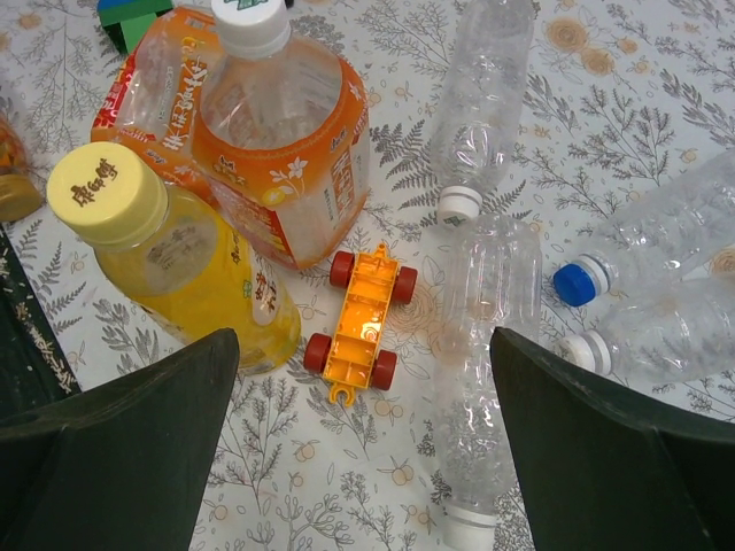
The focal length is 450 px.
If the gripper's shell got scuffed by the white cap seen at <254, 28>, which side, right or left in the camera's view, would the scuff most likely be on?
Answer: Left.
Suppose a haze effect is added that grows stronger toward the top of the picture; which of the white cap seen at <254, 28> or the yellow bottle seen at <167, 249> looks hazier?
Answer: The white cap.
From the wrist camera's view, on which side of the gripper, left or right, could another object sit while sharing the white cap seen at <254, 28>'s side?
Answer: Left.
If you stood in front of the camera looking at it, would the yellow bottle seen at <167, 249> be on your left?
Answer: No.
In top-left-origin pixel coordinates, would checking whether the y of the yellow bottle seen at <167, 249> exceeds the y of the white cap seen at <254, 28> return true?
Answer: Yes.
